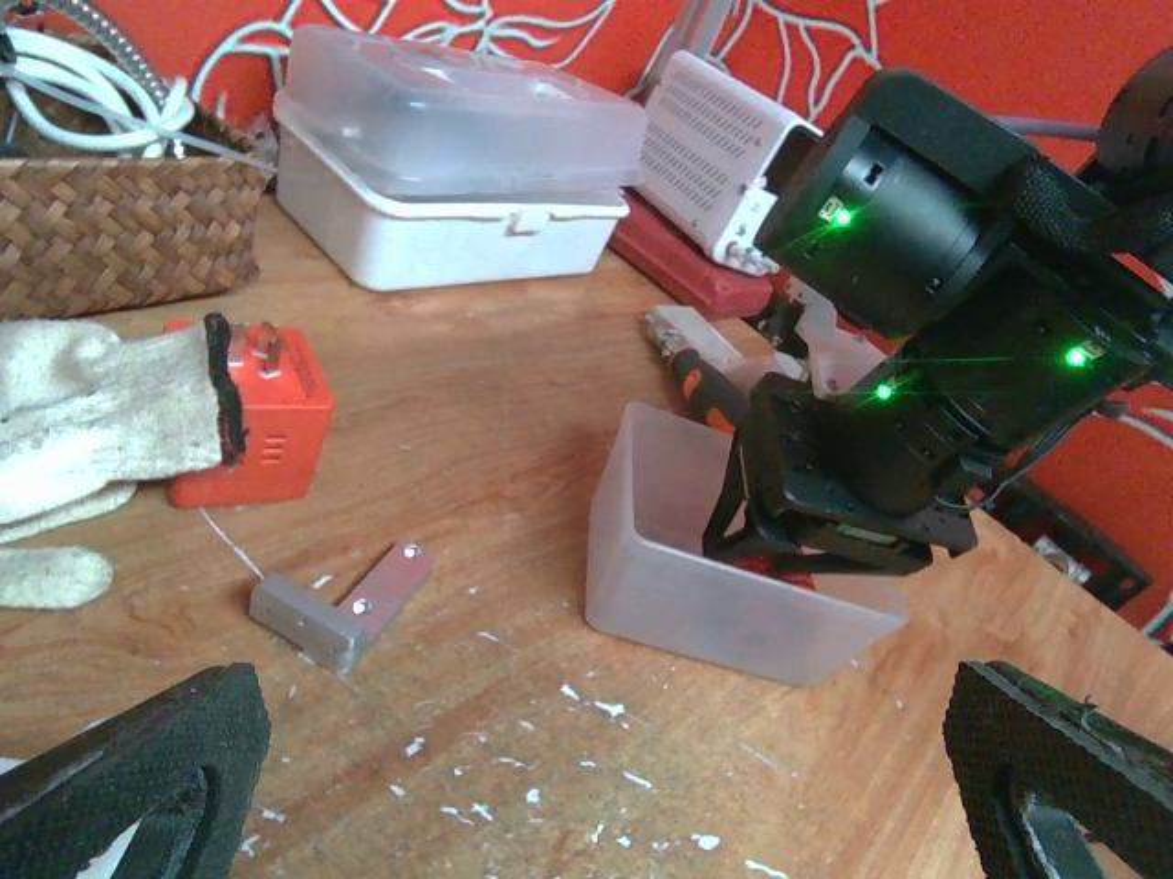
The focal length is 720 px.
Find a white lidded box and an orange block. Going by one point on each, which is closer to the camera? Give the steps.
White lidded box: at (460, 176), depth: about 48.6 cm
Orange block: at (266, 411), depth: about 29.5 cm
Depths: 29.5 < 48.6
Closer: orange block
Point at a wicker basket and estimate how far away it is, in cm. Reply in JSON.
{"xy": [110, 229], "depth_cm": 34.6}
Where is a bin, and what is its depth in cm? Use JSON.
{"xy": [734, 605], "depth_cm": 32.2}
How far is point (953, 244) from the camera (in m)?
0.211
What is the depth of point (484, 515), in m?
0.382
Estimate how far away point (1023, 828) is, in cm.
8.0
